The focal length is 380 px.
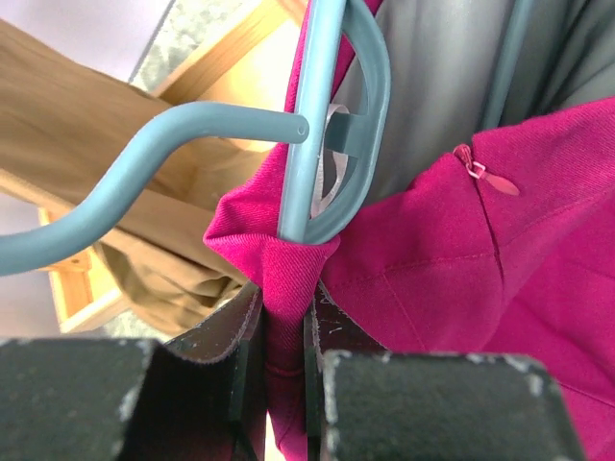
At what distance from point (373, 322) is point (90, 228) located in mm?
131

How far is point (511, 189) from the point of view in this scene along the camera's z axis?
0.185 m

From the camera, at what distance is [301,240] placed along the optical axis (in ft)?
0.352

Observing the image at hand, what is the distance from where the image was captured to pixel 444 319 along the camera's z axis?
18.9 centimetres

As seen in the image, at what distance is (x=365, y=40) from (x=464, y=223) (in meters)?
0.114

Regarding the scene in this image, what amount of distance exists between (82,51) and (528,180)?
2.184 feet

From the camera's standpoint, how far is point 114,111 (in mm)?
358

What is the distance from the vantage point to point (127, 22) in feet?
1.980

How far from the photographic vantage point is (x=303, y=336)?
0.082 metres

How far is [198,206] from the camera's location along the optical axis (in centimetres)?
42.9

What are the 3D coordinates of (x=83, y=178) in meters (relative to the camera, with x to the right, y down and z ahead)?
(-0.170, -0.042, 0.284)

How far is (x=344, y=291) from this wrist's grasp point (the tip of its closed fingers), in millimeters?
35

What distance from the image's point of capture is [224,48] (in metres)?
0.489

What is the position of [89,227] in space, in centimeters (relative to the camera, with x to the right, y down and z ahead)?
(-5.0, -0.1, 8.6)

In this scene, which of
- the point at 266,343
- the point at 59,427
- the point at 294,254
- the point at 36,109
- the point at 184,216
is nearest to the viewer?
the point at 59,427

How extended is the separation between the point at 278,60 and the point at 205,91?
12.4 cm

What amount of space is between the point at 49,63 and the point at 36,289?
0.452m

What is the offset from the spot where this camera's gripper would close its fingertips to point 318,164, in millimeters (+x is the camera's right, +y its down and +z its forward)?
(10, -38, -36)

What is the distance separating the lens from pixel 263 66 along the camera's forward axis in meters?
0.496

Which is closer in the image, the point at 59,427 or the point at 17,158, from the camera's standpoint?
the point at 59,427

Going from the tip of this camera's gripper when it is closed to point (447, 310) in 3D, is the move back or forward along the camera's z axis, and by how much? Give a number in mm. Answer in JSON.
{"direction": "forward", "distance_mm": 40}

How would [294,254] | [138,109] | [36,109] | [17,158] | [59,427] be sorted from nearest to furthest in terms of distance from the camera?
[59,427], [294,254], [17,158], [36,109], [138,109]

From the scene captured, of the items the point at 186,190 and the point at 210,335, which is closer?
the point at 210,335

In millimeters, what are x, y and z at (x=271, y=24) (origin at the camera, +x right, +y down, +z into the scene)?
(-45, -269, 482)

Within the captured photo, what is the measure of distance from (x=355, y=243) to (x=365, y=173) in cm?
5.6

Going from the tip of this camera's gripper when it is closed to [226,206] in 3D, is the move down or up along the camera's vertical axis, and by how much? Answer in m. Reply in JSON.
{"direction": "up", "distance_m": 0.026}

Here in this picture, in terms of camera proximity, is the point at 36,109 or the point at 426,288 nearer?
the point at 426,288
